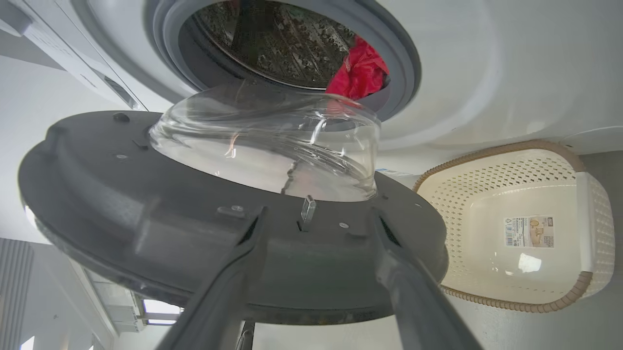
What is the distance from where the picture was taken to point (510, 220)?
18.31 inches

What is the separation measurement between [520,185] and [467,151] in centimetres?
12.3

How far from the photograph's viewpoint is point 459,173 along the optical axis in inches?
17.78

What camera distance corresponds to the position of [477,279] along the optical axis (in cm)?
43.1

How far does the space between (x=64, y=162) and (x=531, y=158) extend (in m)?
0.54

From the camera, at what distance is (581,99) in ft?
0.66

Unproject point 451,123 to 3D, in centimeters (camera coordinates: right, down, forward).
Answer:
(19.5, -7.0, 33.4)

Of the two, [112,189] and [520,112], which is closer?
[112,189]

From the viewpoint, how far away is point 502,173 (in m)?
0.41

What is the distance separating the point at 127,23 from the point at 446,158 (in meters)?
0.54

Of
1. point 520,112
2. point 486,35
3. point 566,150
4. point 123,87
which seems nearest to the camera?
point 486,35

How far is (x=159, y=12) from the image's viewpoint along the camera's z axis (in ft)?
0.70

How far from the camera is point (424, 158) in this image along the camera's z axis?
20.43 inches

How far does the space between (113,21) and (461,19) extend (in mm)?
318

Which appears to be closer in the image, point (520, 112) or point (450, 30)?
point (450, 30)

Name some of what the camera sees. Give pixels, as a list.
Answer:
- red clothes (357,73)

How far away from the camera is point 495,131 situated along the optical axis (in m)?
0.32

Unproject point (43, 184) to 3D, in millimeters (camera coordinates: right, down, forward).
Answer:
(-185, 8, 155)
